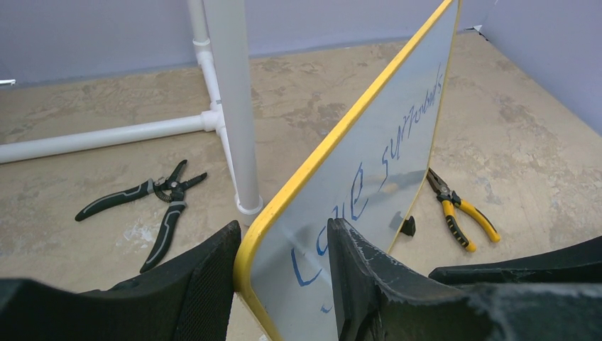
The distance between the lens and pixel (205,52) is 23.3 in.
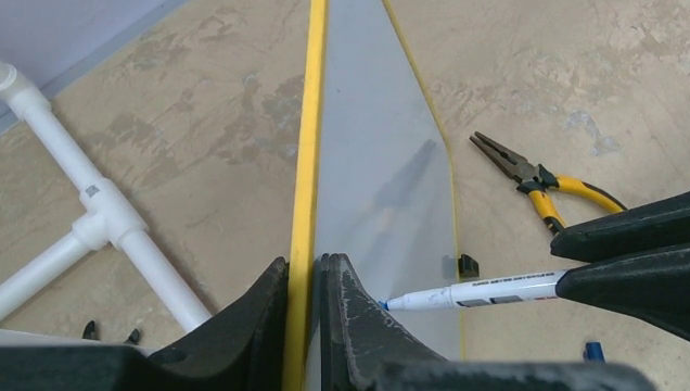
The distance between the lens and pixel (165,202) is 17.7 in.
